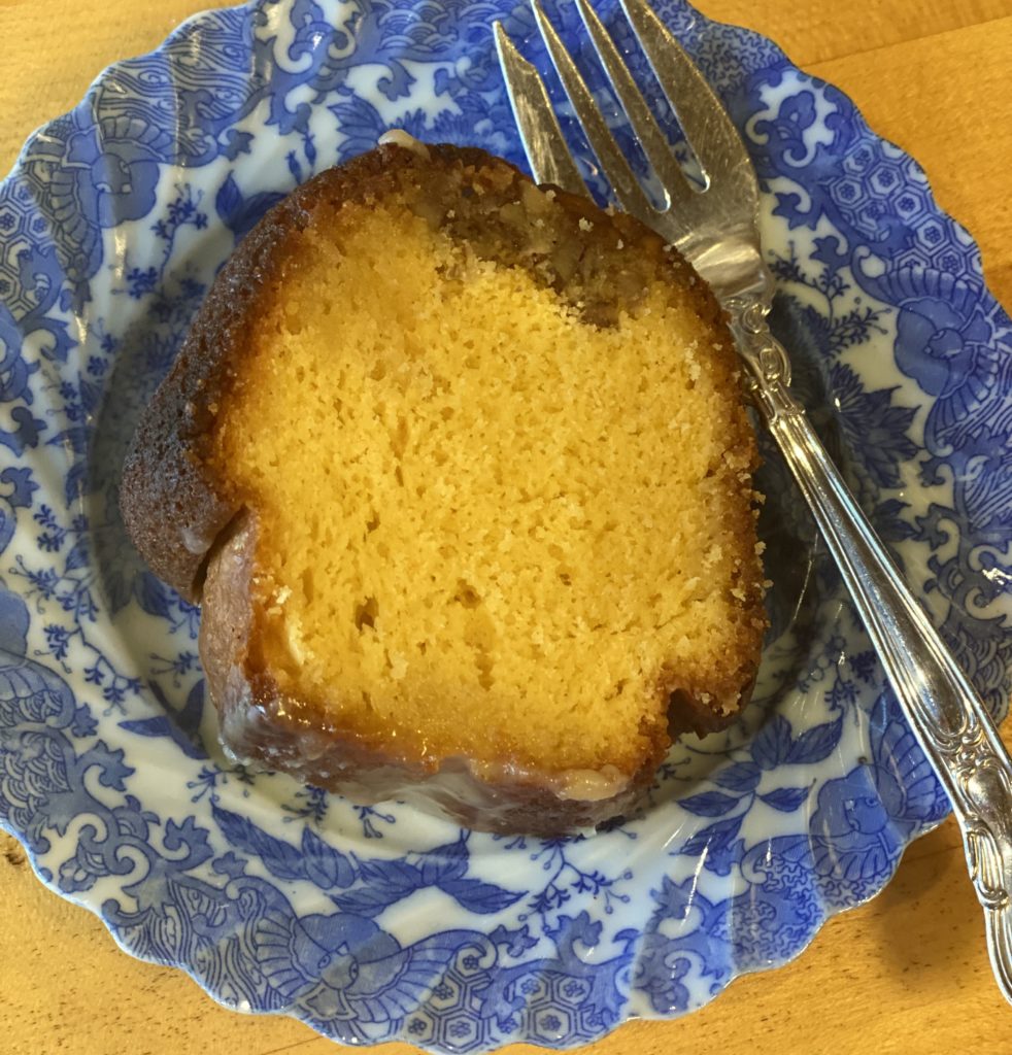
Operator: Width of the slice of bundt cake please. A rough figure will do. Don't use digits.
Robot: Three inches.
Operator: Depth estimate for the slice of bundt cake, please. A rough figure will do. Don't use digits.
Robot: Seven inches.
